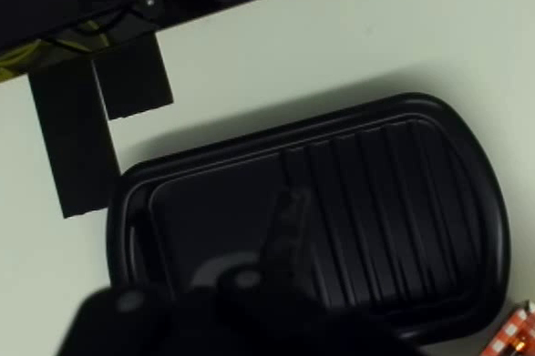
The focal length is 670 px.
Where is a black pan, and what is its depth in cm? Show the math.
Position in the image: (391, 227)
Edge pixels: (136, 163), (509, 236)
Size in the image = √((509 - 136)² + (236 - 163)²) = 380 px
True size ≈ 25.0 cm
Distance from the camera = focal length × true size / size in the image = 670 × 25.0 / 380 = 44.1 cm
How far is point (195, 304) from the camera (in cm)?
11.6
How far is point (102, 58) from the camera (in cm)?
48.0
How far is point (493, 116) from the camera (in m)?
0.442
